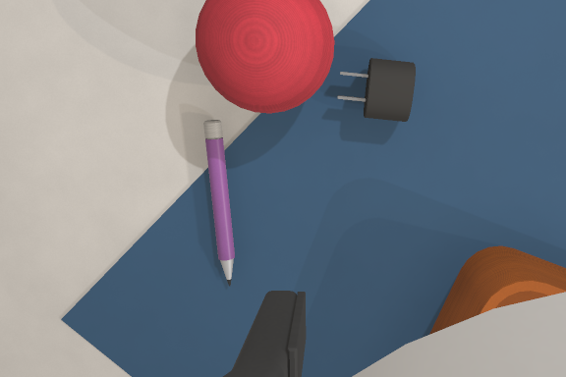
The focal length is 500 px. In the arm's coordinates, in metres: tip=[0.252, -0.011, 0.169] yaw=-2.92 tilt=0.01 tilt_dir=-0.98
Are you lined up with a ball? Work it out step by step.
Ball: pixel (264, 41)
Going straight down, the gripper lands at: (385, 165)
Gap right in the picture ≈ -0.059 m
Gap up in the picture ≈ 0.067 m
Picture right, in the arm's axes = (cos(yaw), sin(yaw)) = (cos(-2.92), sin(-2.92)) = (-0.976, -0.220)
Picture up, in the arm's axes = (-sin(yaw), cos(yaw)) = (0.220, -0.976)
Move = gap right · picture right + gap up · picture up = -0.059 · (-0.976, -0.220) + 0.067 · (0.220, -0.976) = (0.072, -0.052) m
Goal = tip + move = (0.252, -0.011) + (0.072, -0.052) = (0.324, -0.063) m
Length of the move = √(0.072² + (-0.052)²) = 0.089 m
Lined up (within 0.02 m)? 0.089 ≥ 0.02, so no
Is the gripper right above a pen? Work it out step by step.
Pen: pixel (220, 194)
Going straight down, the gripper lands at: (385, 165)
Gap right in the picture ≈ -0.095 m
Gap up in the picture ≈ -0.016 m
Picture right, in the arm's axes = (cos(yaw), sin(yaw)) = (cos(-2.92), sin(-2.92)) = (-0.976, -0.220)
Picture up, in the arm's axes = (-sin(yaw), cos(yaw)) = (0.220, -0.976)
Move = gap right · picture right + gap up · picture up = -0.095 · (-0.976, -0.220) + (-0.016) · (0.220, -0.976) = (0.089, 0.037) m
Goal = tip + move = (0.252, -0.011) + (0.089, 0.037) = (0.341, 0.026) m
Length of the move = √(0.089² + 0.037²) = 0.096 m
Lined up (within 0.02 m)? 0.096 ≥ 0.02, so no
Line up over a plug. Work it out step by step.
Plug: pixel (387, 89)
Going straight down, the gripper lands at: (385, 165)
Gap right in the picture ≈ -0.002 m
Gap up in the picture ≈ 0.045 m
Picture right, in the arm's axes = (cos(yaw), sin(yaw)) = (cos(-2.92), sin(-2.92)) = (-0.976, -0.220)
Picture up, in the arm's axes = (-sin(yaw), cos(yaw)) = (0.220, -0.976)
Move = gap right · picture right + gap up · picture up = -0.002 · (-0.976, -0.220) + 0.045 · (0.220, -0.976) = (0.012, -0.043) m
Goal = tip + move = (0.252, -0.011) + (0.012, -0.043) = (0.264, -0.054) m
Length of the move = √(0.012² + (-0.043)²) = 0.045 m
Lined up to begin with (within 0.02 m)? 0.045 ≥ 0.02, so no
